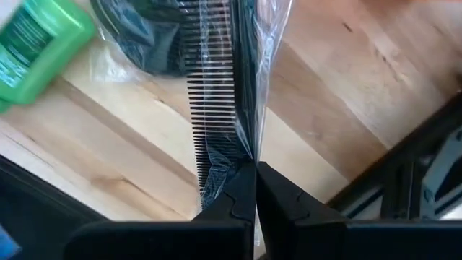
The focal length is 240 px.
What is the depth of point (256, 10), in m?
0.092
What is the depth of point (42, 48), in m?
0.145
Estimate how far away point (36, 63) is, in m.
0.147
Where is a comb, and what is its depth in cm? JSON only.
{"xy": [219, 35], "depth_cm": 9.7}
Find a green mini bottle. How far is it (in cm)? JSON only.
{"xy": [48, 29], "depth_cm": 14.2}
